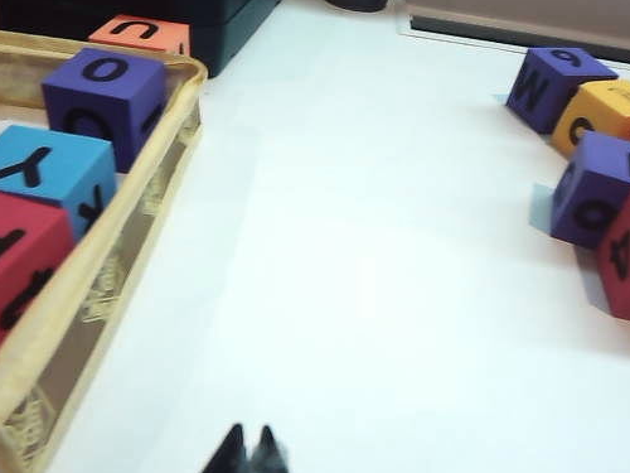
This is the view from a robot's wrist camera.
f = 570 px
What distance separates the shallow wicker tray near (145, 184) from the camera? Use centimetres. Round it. 26cm.
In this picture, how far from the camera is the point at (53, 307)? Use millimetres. 195mm.
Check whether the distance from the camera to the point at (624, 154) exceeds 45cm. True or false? False.
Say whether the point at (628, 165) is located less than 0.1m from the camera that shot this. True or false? False.
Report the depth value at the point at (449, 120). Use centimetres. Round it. 45cm.
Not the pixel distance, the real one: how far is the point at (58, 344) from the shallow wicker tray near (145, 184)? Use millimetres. 93mm.
